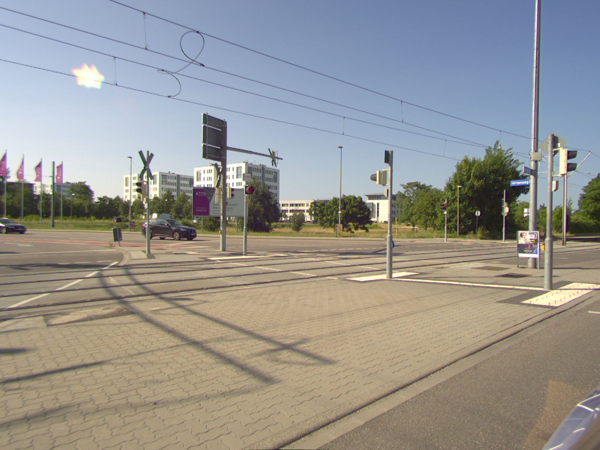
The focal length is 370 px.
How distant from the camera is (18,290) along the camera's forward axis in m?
8.09

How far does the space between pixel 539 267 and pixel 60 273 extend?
1496cm

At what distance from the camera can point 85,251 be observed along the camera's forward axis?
57.9 feet

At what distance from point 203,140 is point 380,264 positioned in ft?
33.4

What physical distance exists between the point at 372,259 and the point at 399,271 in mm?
3990

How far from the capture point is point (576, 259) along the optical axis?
53.7 feet

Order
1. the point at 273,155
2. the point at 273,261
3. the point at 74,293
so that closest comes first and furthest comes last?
the point at 74,293 → the point at 273,261 → the point at 273,155

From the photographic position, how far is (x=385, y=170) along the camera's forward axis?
35.0 feet

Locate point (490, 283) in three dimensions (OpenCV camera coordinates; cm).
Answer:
(472, 140, 938)

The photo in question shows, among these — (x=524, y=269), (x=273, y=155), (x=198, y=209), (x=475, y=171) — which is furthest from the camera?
(x=198, y=209)

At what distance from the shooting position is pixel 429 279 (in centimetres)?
1004

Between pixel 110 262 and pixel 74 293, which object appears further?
pixel 110 262

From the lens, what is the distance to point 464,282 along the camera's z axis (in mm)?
9469

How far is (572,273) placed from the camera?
11.2 m

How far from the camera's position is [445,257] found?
1741cm

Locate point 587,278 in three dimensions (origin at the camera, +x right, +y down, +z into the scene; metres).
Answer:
(7.62, 1.37, 10.10)

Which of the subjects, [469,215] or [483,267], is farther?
[469,215]

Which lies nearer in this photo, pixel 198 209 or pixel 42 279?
pixel 42 279

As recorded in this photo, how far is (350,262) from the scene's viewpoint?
14632 mm

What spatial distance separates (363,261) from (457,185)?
31.3 m

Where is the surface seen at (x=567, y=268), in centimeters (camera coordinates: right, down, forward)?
(885, 138, 1261)

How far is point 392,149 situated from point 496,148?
126ft

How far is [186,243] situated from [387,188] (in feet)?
55.6
